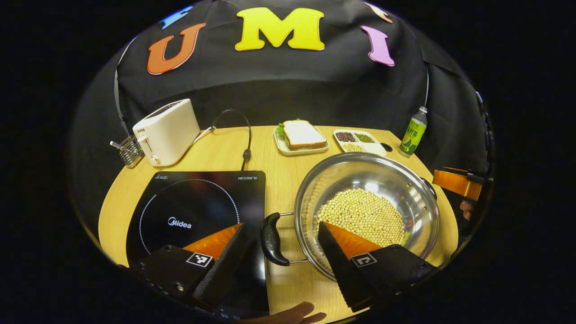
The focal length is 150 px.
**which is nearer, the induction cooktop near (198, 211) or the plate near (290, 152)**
induction cooktop

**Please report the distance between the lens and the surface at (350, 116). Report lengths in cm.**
54.6

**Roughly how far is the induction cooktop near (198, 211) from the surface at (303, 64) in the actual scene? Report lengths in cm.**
57.9

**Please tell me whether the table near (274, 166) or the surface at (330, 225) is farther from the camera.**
table near (274, 166)

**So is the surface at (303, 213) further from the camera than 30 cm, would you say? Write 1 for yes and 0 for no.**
0

